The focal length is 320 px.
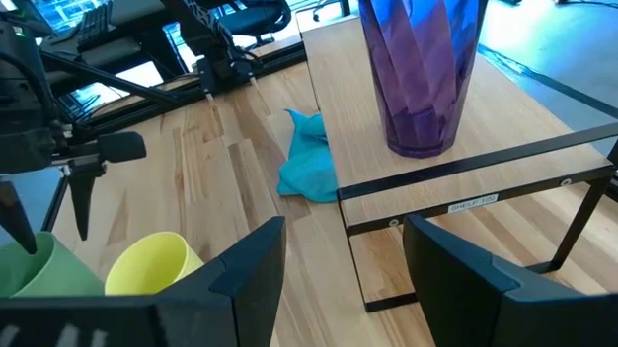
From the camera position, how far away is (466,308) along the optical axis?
69 mm

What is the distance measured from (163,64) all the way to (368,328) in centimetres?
104.5

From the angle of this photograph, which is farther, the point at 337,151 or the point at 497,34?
the point at 497,34

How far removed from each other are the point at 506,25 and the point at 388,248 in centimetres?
294.6

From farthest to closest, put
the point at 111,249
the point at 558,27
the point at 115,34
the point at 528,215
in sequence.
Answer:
the point at 558,27 > the point at 115,34 > the point at 111,249 > the point at 528,215

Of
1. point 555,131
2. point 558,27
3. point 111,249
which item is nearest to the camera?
point 555,131

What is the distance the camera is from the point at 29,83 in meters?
0.27

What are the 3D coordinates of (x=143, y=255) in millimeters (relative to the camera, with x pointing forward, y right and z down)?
(358, -183, 91)

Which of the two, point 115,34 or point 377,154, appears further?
point 115,34

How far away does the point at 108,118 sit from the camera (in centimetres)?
78.0

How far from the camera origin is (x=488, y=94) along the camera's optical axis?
31.3 centimetres

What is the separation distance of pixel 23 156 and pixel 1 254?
0.16 meters

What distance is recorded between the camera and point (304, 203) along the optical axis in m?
0.47

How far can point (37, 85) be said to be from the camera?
0.878ft

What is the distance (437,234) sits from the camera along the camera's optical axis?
0.09 m

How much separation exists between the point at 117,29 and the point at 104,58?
12.5 centimetres

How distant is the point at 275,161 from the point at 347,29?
24.1 centimetres

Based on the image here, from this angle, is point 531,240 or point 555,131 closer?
point 555,131

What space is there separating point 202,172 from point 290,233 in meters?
0.23

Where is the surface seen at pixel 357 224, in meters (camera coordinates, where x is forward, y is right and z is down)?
(0.239, 0.037, 0.038)

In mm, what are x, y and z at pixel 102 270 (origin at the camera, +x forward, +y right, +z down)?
(459, -293, 138)

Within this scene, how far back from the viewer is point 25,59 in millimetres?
259

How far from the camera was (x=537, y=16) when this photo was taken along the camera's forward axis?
254.1 centimetres
